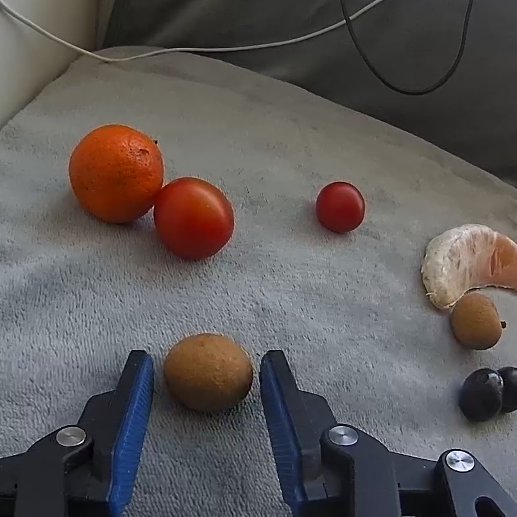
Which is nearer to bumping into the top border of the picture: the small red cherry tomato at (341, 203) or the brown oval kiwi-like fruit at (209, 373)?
the small red cherry tomato

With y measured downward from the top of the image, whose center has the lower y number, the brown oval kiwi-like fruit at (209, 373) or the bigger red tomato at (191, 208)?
the bigger red tomato

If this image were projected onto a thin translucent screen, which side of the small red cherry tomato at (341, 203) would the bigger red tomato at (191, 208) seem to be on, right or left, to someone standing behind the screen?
right

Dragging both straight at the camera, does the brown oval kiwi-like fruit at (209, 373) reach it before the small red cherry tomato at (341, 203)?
yes

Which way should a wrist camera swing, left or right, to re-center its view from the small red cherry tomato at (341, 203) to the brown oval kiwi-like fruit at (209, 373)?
left

